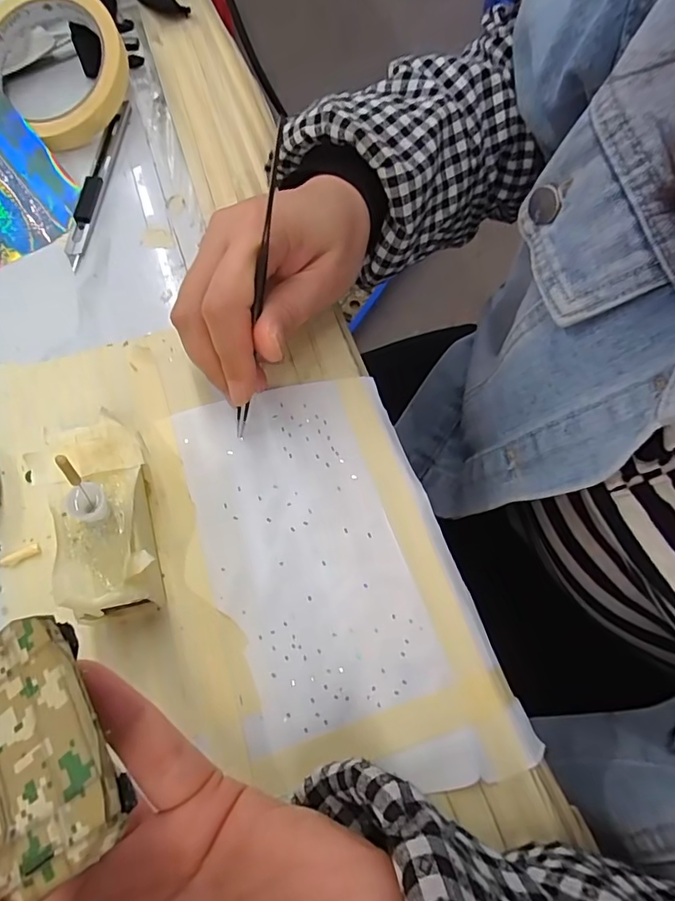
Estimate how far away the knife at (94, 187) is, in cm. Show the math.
Edges: (126, 102), (71, 268)
True span parallel to the image plane ≈ 10.9 cm
Span in the image = √((126 - 71)² + (268 - 102)²) = 175 px
Focal length ≈ 490 px
Depth = focal length × true span / span in the image = 490 × 10.9 / 175 = 30.5 cm
